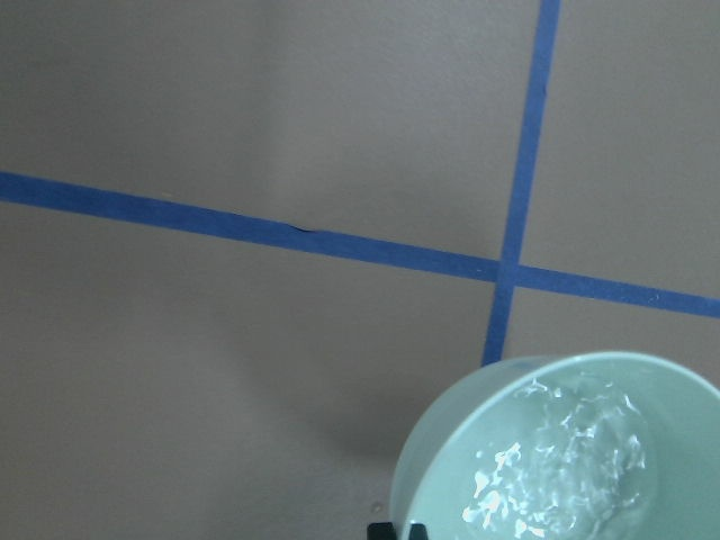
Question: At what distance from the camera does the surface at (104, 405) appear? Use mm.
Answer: About 196 mm from the camera.

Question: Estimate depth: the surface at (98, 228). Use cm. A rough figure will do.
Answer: That's 19 cm.

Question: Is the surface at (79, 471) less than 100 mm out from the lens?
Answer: Nope.

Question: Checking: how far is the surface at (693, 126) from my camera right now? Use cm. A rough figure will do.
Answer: That's 25 cm.

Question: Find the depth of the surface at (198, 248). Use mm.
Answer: The surface at (198, 248) sits about 198 mm away.

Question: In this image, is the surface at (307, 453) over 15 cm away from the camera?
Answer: Yep.

